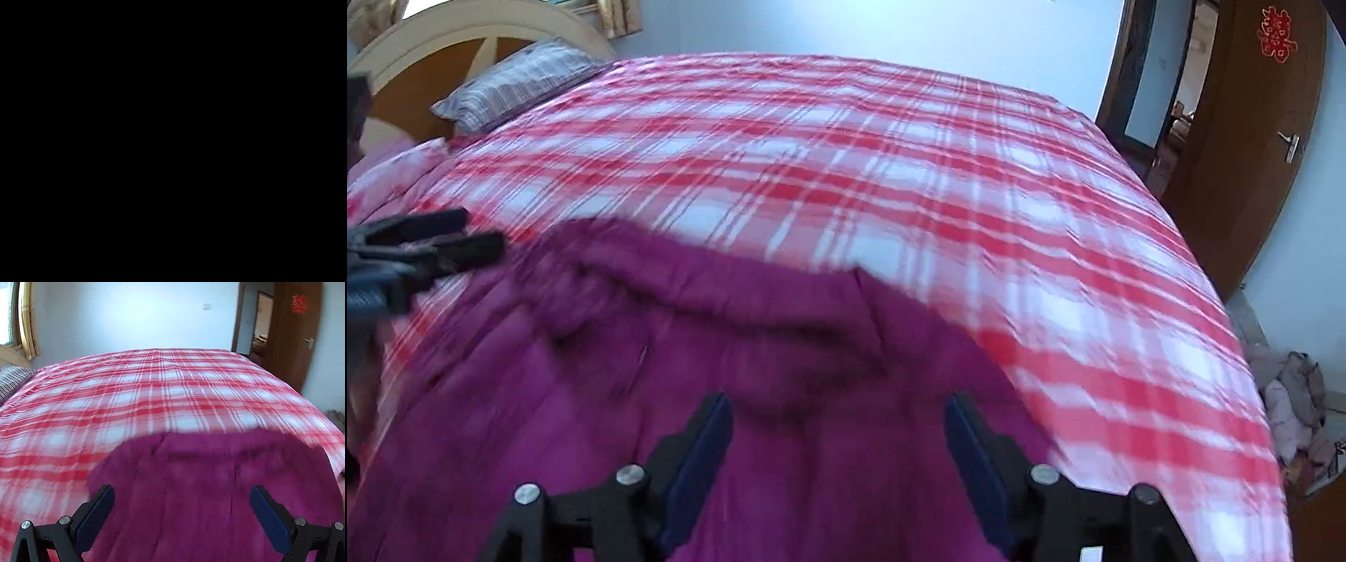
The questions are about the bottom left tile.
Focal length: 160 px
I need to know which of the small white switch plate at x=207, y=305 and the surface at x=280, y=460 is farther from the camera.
The small white switch plate at x=207, y=305 is deeper.
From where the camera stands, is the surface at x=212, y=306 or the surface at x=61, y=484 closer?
The surface at x=61, y=484 is nearer the lens.
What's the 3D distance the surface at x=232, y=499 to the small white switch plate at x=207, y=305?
My estimate is 2.047 metres.
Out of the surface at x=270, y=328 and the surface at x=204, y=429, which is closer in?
The surface at x=204, y=429, it seems.
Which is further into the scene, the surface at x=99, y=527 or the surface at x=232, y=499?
The surface at x=232, y=499 is further.
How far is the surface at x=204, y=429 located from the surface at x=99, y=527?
My estimate is 0.286 metres.
